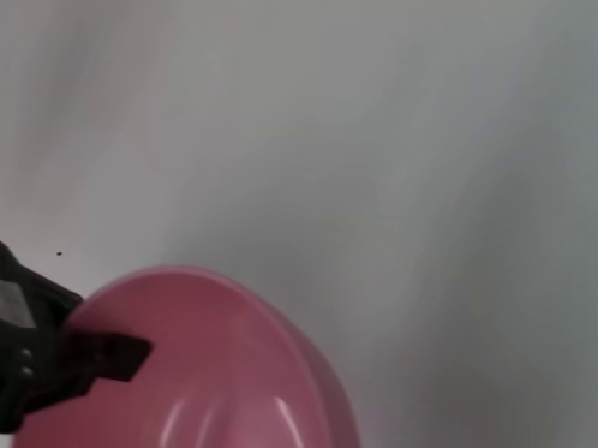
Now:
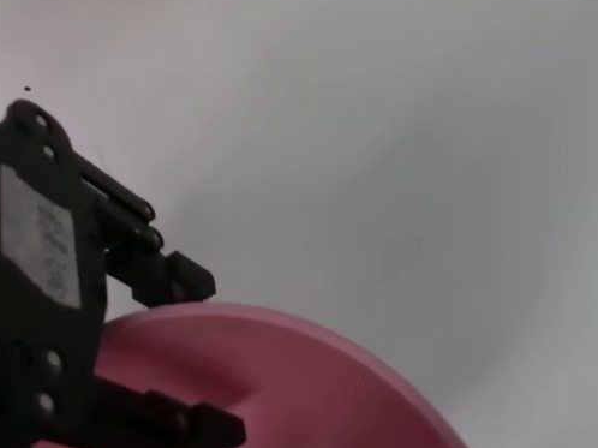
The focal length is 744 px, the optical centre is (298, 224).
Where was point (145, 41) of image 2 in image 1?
[103, 177]
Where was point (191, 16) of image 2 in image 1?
[128, 150]
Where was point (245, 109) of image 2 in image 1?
[179, 201]
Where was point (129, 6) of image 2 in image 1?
[86, 158]
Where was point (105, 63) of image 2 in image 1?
[81, 201]
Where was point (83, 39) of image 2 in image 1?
[63, 190]
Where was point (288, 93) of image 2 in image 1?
[205, 179]
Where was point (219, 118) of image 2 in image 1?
[164, 212]
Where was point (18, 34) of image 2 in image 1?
[21, 202]
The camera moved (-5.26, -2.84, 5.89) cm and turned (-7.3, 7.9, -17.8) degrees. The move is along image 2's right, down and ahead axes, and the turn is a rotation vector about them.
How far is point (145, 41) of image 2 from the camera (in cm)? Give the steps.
In image 1: (103, 177)
Lens distortion: small
Corrected for the turn = (103, 177) rotated by (7.3, -7.9, 17.8) degrees = (25, -1)
Disparity in x = 25 − 145 = -120 px
Pixels from centre = 25 − 298 = -273 px
Depth = (focal length × move right − pixels from centre × move ahead) ÷ disparity = (744 × (-5.26) − (-273) × 5.89) ÷ (-120) = (-3913.44 − (-1607.97)) ÷ (-120) = -2305.47 ÷ (-120) = 19.2 cm
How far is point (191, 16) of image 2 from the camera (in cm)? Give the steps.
In image 1: (128, 150)
Lens distortion: small
Corrected for the turn = (128, 150) rotated by (7.3, -7.9, 17.8) degrees = (60, -20)
Disparity in x = 60 − 191 = -131 px
Pixels from centre = 60 − 298 = -238 px
Depth = (focal length × move right − pixels from centre × move ahead) ÷ disparity = (744 × (-5.26) − (-238) × 5.89) ÷ (-131) = (-3913.44 − (-1401.82)) ÷ (-131) = -2511.62 ÷ (-131) = 19.2 cm
